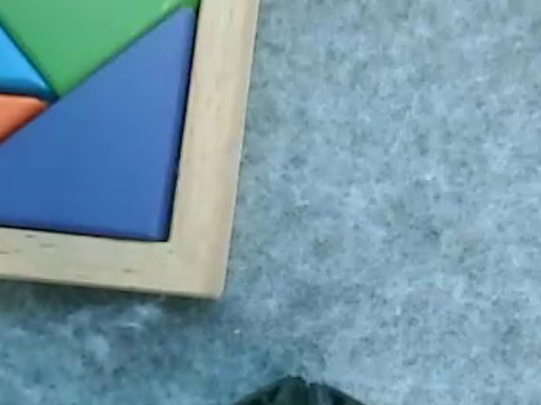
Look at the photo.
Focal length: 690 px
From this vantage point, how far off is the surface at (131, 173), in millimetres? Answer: Maybe 139 mm.
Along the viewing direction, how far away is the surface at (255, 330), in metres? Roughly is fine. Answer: 0.14 m.
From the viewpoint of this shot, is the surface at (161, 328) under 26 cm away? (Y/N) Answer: Y.
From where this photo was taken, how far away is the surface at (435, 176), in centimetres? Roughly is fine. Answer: That's 14 cm.
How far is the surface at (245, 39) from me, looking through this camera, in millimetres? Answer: About 145 mm.
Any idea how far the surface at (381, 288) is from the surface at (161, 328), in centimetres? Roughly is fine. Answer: That's roughly 4 cm.
